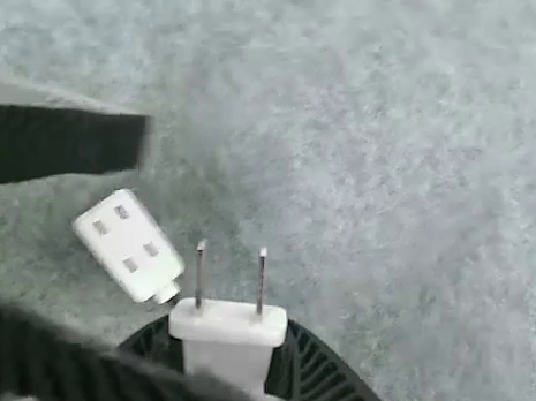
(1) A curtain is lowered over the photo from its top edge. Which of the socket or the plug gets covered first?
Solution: the socket
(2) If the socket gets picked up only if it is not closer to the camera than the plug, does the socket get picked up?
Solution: yes
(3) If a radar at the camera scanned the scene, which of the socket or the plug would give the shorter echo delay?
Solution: the plug
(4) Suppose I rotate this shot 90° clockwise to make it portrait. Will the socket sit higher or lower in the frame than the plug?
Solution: higher
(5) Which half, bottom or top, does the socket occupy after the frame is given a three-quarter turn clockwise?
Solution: bottom
